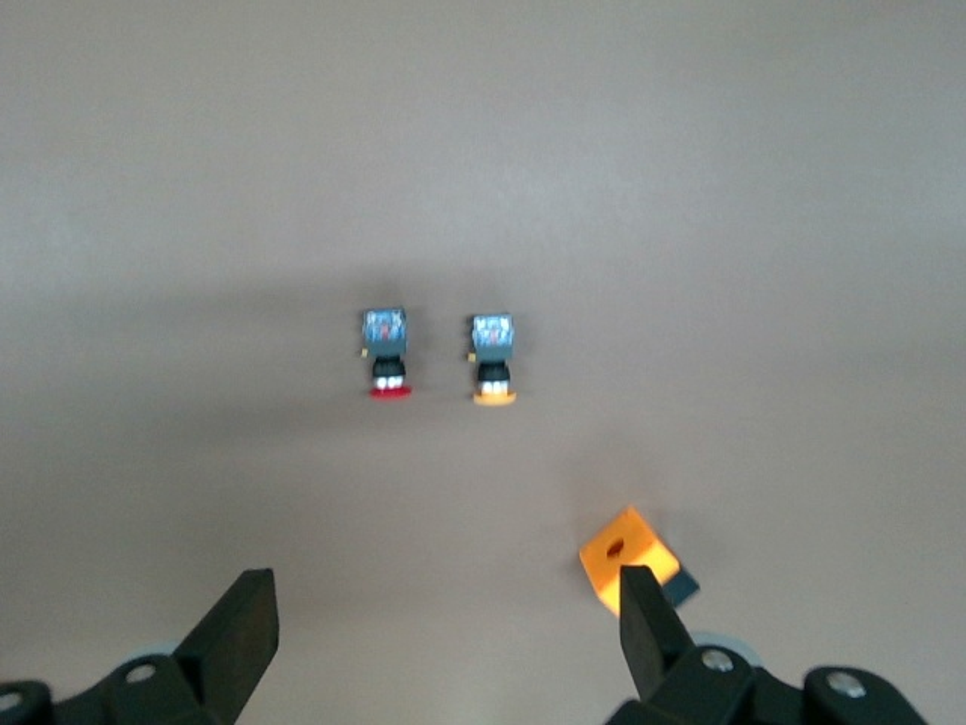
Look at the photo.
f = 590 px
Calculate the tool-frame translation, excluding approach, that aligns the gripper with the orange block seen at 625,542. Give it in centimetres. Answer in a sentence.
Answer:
To center the orange block seen at 625,542 on the tool axis, the gripper moves 14.2 centimetres to the right and 14.7 centimetres down.
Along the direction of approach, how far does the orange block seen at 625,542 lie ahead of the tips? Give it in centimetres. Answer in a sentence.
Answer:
The along-axis distance from the fingertips to the orange block seen at 625,542 works out to 35.8 centimetres.
